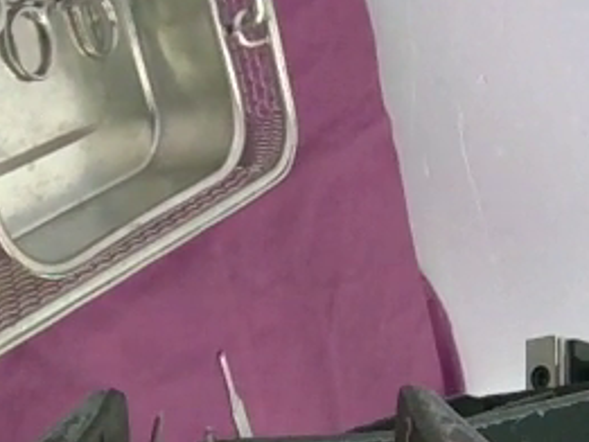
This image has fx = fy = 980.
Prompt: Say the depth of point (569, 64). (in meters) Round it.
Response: About 0.66 m.

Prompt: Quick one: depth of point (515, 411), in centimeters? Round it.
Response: About 18 cm.

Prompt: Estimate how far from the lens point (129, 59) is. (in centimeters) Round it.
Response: About 44 cm.

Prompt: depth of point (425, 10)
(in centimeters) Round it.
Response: About 69 cm.

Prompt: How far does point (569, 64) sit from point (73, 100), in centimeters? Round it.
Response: About 38 cm.

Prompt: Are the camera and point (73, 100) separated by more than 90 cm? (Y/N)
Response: N.

